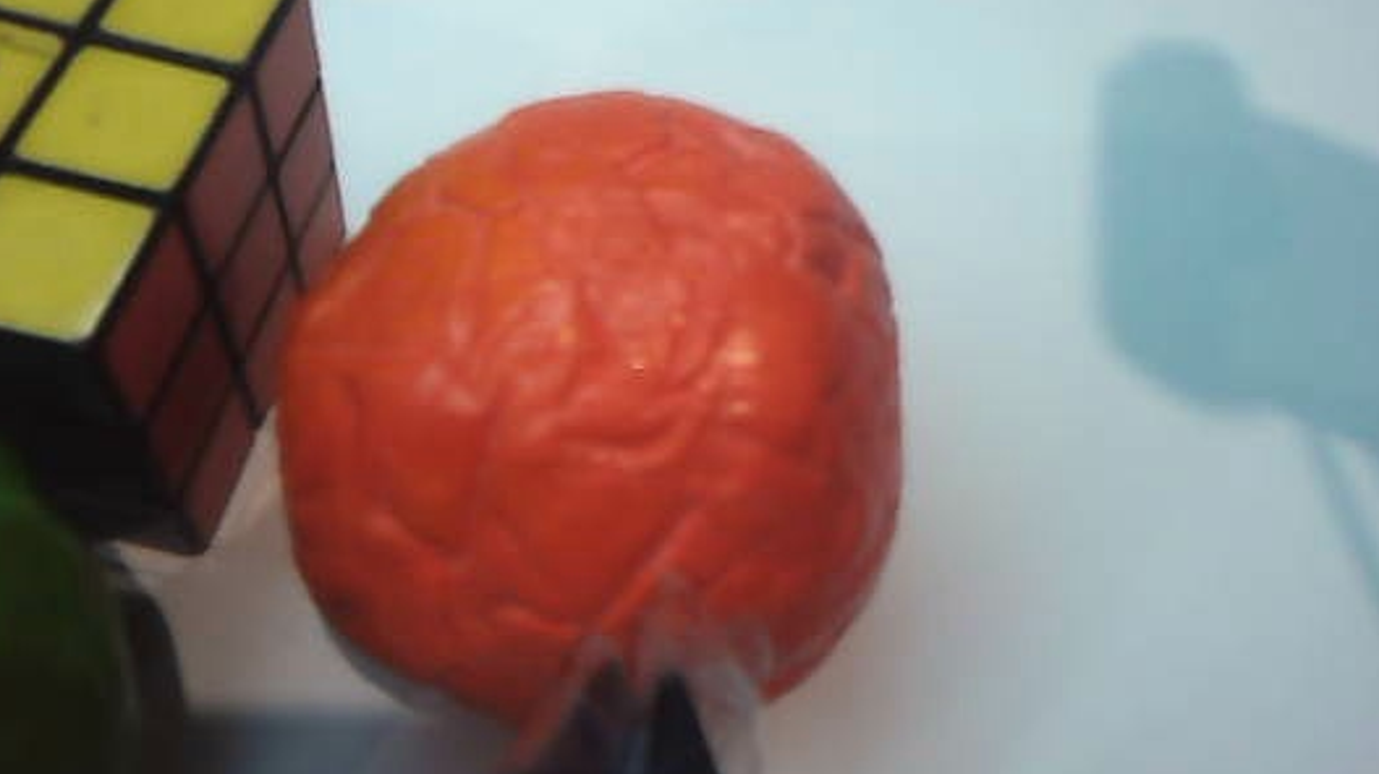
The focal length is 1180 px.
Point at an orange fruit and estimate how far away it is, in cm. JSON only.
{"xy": [590, 380], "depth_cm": 11.1}
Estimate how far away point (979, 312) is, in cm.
20.8
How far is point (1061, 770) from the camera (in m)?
0.17
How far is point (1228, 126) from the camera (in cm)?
24.7
